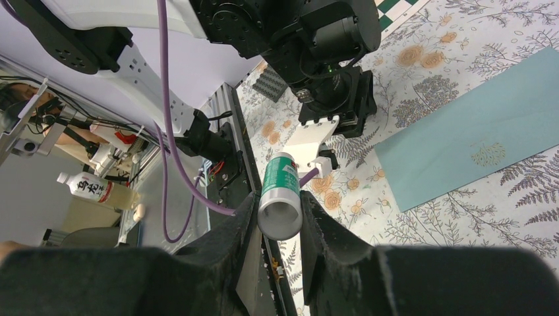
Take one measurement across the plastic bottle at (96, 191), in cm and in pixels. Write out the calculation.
Physical span ≈ 7.1 cm
Opposite edges: (94, 200), (100, 178)
Apparent span = √((100 − 94)² + (200 − 178)²) = 23 px
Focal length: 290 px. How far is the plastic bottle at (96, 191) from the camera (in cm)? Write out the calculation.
Depth = focal length × physical span ÷ apparent span = 290 × 7.1 ÷ 23 = 89.5 cm
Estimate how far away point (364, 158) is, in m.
0.416
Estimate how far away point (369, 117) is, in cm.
44.3
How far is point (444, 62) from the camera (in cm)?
39.3
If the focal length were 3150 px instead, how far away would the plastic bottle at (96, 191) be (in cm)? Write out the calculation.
Depth = focal length × physical span ÷ apparent span = 3150 × 7.1 ÷ 23 = 972.4 cm
